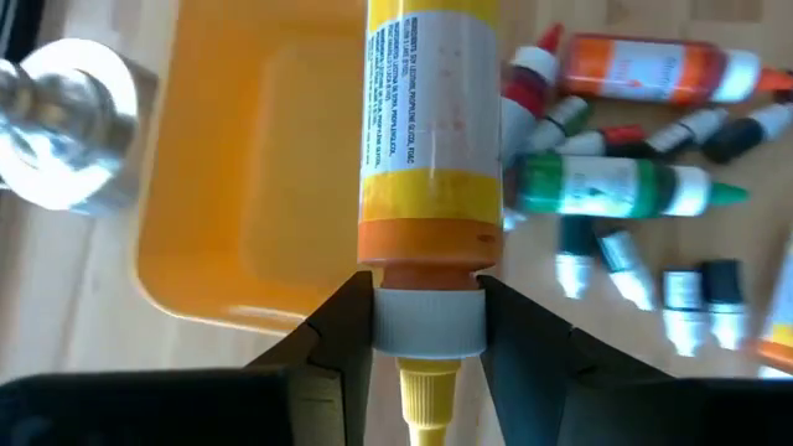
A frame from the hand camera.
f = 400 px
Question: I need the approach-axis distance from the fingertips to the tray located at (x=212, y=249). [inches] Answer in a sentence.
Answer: The remaining forward travel before the fingers are even with the tray located at (x=212, y=249) is 5.9 inches.

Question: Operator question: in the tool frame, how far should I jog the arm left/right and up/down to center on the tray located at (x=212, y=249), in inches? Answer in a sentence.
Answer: To center the tray located at (x=212, y=249) on the tool axis, the gripper moves 5.4 inches to the left and 2.0 inches down.

